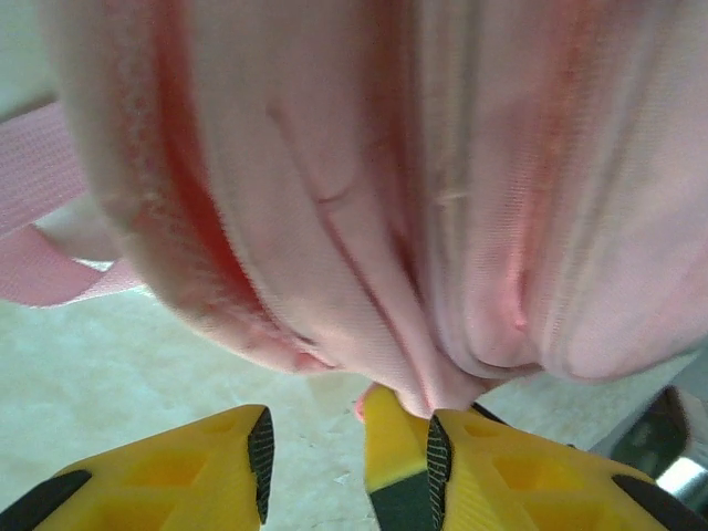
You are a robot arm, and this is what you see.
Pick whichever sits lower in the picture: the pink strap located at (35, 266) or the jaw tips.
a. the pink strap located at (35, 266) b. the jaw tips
b

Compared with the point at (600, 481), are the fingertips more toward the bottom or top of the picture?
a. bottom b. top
b

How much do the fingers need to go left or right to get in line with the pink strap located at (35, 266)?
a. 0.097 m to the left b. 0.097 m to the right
a

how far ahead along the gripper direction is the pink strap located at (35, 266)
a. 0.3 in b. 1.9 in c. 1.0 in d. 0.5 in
b

